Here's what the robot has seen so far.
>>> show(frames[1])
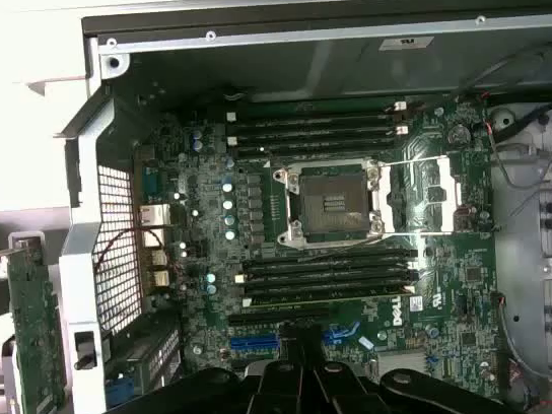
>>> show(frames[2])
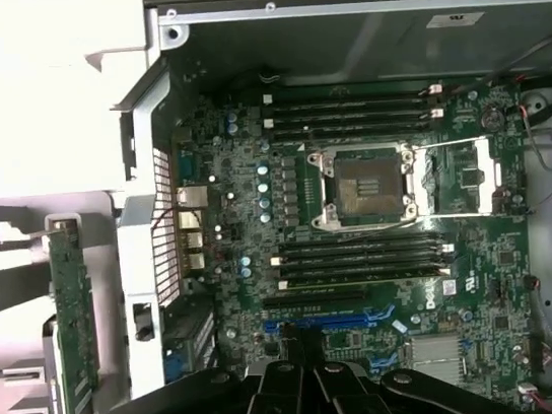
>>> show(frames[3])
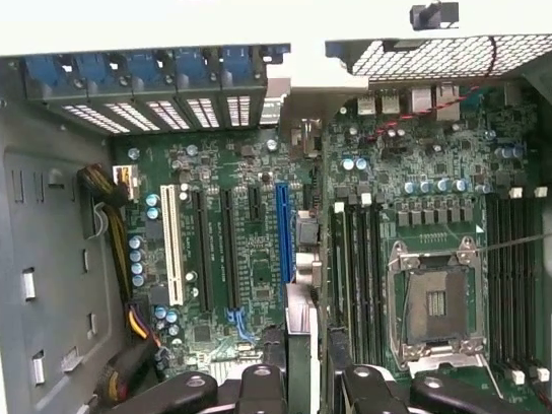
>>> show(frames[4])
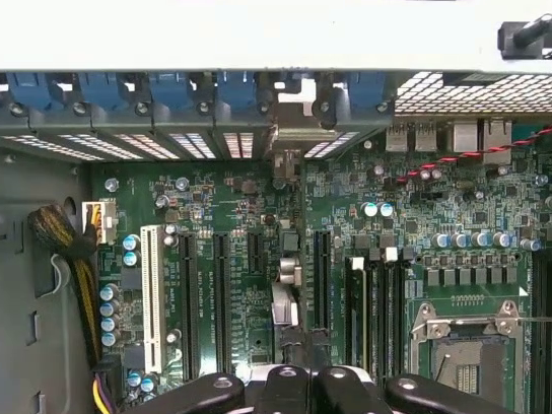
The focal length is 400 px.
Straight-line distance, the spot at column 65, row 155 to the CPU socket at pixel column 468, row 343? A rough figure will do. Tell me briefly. Around 259 mm, point to point.
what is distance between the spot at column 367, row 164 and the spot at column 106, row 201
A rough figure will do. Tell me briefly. About 160 mm.
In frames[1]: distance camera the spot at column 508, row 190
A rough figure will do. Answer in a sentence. It's roughly 361 mm from the lens.
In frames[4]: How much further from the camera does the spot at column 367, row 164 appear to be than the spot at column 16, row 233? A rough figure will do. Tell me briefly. About 77 mm.
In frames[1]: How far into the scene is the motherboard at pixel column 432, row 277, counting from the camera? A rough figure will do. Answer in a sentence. That's 351 mm.
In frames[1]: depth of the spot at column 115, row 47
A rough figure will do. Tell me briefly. Approximately 202 mm.
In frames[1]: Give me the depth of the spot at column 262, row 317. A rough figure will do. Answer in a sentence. The depth is 343 mm.
